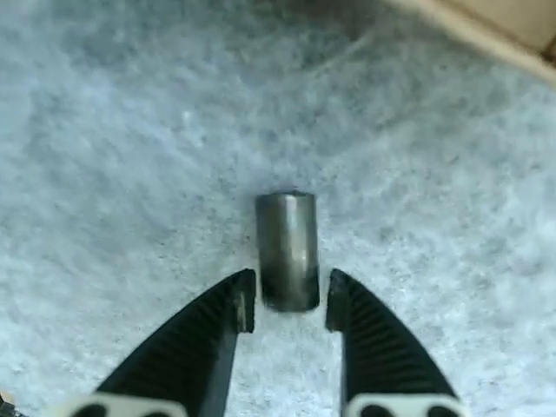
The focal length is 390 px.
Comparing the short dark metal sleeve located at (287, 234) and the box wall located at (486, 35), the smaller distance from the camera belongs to the box wall.
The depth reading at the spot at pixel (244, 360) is 17.7 centimeters.
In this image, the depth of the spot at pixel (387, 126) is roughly 10.8 centimeters.
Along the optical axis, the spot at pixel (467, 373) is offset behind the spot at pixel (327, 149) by 6.3 centimeters.
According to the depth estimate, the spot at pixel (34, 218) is 13.2 centimeters from the camera.
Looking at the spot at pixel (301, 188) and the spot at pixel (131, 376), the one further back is the spot at pixel (301, 188).
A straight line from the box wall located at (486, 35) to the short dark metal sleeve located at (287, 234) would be 7.2 centimeters long.
